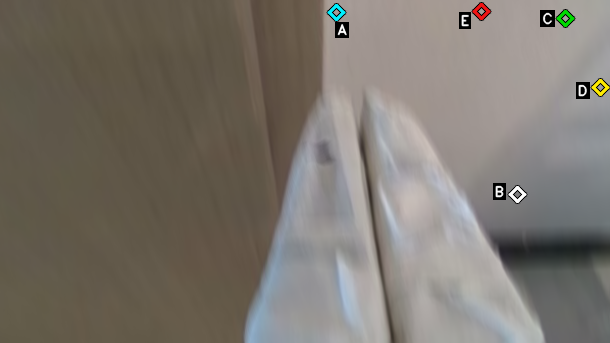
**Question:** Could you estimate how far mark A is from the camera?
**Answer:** About 15.0 inches.

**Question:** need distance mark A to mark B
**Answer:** My estimate is 12.4 inches.

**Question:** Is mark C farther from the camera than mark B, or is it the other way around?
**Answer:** It would be mark B.

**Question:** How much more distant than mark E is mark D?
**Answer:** 2.9 inches behind.

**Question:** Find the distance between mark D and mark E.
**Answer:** approx 5.1 inches

